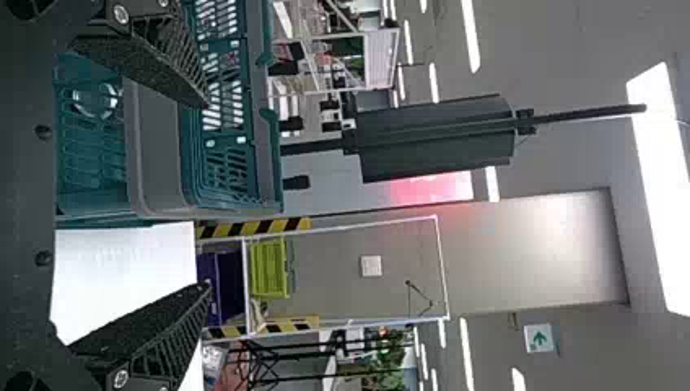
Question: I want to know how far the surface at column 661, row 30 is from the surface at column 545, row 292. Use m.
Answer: 1.507 meters

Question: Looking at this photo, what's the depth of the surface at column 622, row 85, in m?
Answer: 2.022 meters

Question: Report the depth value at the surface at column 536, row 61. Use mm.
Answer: 2927 millimeters

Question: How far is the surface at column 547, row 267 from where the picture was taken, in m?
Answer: 2.152 meters

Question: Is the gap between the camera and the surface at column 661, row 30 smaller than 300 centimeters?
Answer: yes

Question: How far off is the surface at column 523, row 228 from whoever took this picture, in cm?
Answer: 219.4 centimeters

